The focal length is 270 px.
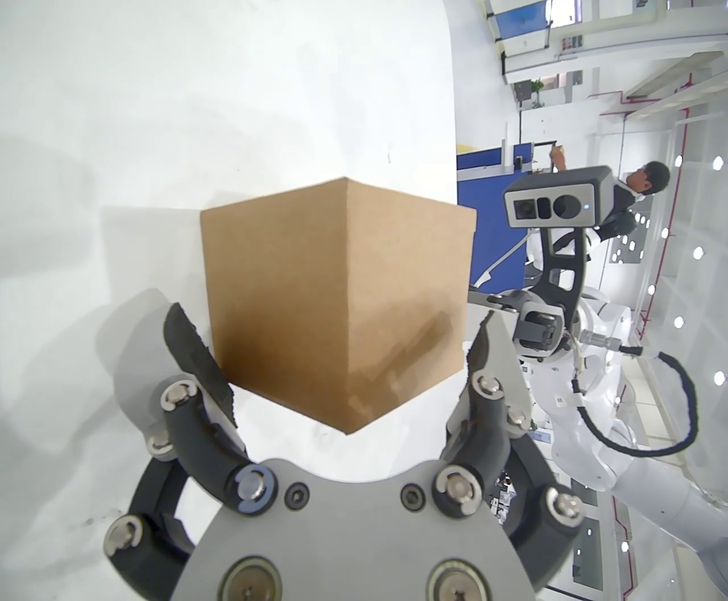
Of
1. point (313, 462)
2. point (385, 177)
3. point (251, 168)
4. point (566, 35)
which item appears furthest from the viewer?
point (566, 35)

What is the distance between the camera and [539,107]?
560.3 centimetres

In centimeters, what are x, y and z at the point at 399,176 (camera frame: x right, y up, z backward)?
(5.0, 14.6, -30.0)

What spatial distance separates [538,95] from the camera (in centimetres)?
532.7

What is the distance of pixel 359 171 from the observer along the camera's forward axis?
9.09 inches

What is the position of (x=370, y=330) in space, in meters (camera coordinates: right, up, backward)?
(0.006, -0.008, -0.095)

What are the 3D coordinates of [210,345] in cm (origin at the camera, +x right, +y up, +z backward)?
(-6.9, -1.8, -12.9)

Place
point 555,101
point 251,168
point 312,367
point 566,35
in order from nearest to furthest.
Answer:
point 312,367, point 251,168, point 566,35, point 555,101

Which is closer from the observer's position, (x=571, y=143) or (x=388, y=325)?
(x=388, y=325)

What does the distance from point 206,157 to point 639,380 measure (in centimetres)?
837.1

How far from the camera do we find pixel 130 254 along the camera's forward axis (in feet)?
0.322

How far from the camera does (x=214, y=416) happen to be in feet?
0.262

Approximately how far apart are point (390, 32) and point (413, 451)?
1.747 feet

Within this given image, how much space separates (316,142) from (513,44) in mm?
6763

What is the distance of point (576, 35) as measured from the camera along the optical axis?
4.059 meters

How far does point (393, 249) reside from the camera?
97 millimetres

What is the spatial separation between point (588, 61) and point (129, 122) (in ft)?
23.360

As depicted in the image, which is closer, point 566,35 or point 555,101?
point 566,35

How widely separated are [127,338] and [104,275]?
2.4 cm

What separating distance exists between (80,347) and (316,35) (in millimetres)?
224

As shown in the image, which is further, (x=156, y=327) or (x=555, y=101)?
(x=555, y=101)

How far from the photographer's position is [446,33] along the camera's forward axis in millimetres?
397

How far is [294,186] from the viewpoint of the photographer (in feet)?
0.554
